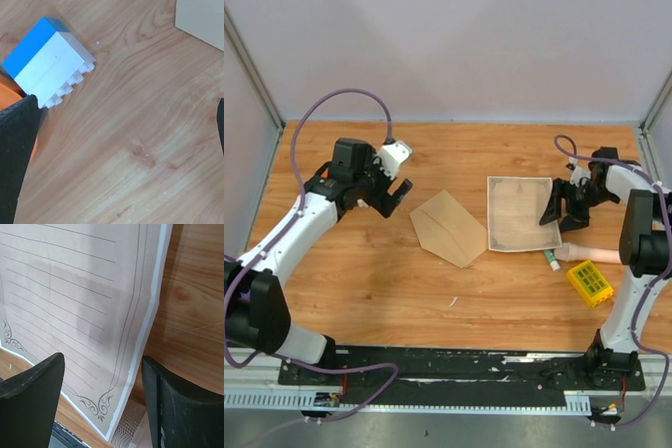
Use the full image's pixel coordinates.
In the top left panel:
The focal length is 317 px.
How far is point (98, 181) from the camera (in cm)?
32.0
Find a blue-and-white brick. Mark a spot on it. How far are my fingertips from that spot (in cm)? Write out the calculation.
Where the fingertips would meet: at (127, 105), depth ≈ 14.9 cm
Blue-and-white brick: at (50, 60), depth ≈ 28.8 cm
Ahead = object depth − fingertip depth = 28.8 − 14.9 = 13.9 cm
Right of the fingertips ≈ -7.2 cm
Down from the fingertips ≈ -2.5 cm
Distance = √(ahead² + right² + down²) = √(13.9² + (-7.2)² + (-2.5)²) = 15.9 cm
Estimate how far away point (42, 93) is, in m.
0.292
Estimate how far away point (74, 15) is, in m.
0.314
